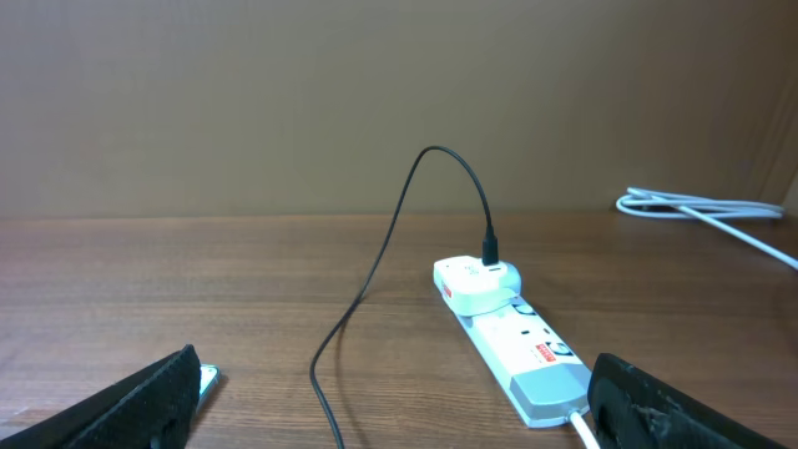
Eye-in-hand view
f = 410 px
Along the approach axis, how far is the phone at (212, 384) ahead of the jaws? Around 174 mm
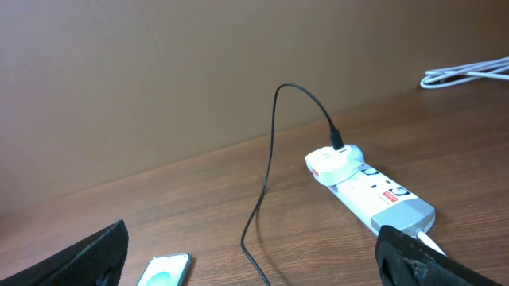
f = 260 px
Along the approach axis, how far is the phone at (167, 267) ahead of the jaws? Around 175 mm
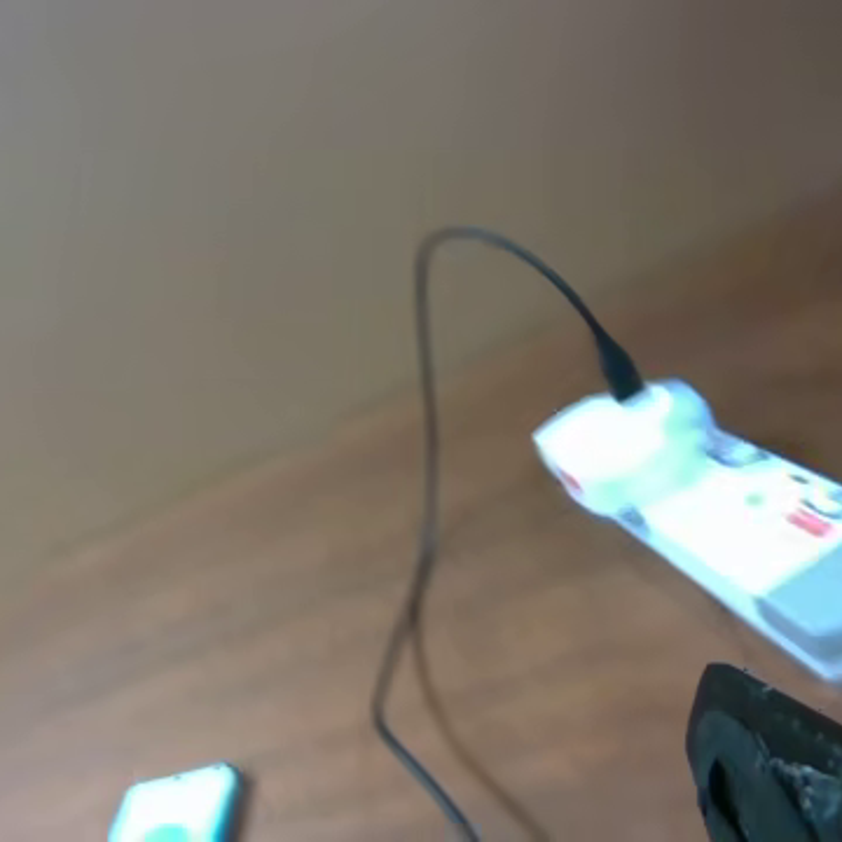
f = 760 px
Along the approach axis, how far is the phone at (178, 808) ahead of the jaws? Around 176 mm
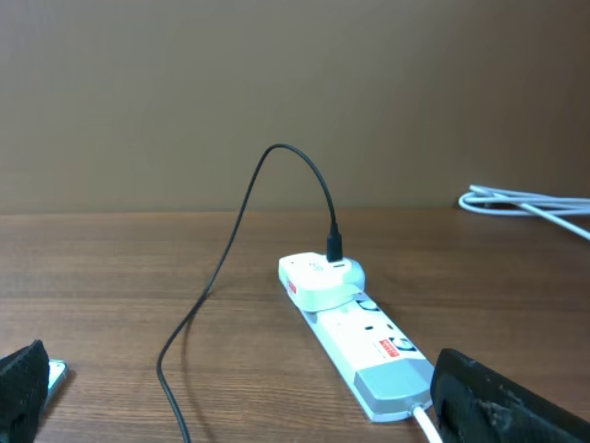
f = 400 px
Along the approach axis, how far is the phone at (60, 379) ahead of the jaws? Around 173 mm
